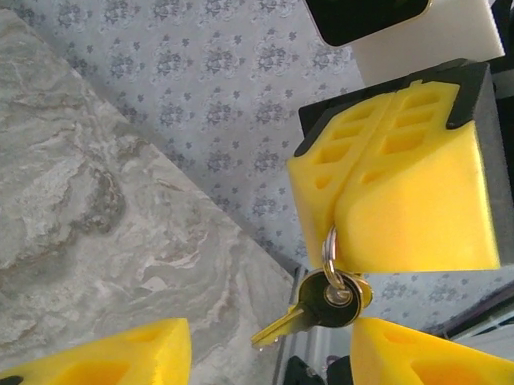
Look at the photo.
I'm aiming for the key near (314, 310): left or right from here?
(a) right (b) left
a
